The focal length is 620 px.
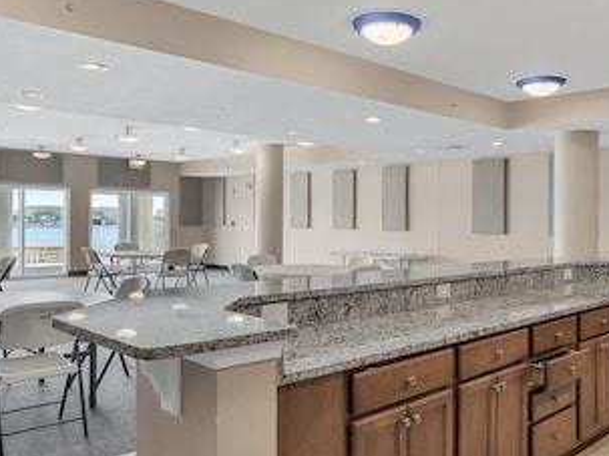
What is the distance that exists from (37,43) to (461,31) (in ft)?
8.88

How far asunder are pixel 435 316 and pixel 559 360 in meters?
0.70

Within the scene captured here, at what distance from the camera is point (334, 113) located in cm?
613

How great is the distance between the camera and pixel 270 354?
1.76 meters

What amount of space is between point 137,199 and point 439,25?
40.6ft

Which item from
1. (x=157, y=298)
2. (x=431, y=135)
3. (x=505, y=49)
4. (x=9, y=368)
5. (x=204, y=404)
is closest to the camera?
(x=204, y=404)

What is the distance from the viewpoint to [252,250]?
15.0m

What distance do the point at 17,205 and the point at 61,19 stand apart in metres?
10.9

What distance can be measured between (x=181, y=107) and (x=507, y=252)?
563 cm

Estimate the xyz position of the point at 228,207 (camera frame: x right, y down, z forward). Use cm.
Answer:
(-178, -46, 1549)

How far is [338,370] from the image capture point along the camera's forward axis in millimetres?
1984

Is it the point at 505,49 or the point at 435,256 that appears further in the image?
the point at 435,256

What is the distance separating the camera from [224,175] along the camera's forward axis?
1527 cm

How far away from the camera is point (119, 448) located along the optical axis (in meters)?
3.66

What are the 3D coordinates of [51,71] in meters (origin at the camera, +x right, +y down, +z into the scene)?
(-1.81, -1.13, 4.84)

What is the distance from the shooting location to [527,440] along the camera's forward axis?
2799mm

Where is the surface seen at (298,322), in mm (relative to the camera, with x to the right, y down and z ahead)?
(-16, 389, 2541)

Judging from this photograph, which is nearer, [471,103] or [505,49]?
[505,49]

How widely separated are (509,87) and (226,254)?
1055cm

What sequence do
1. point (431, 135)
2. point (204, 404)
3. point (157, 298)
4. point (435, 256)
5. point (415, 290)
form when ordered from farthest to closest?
point (435, 256) → point (431, 135) → point (415, 290) → point (157, 298) → point (204, 404)

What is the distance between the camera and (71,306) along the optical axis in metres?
3.79

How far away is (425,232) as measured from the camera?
10659 mm

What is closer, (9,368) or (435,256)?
(9,368)
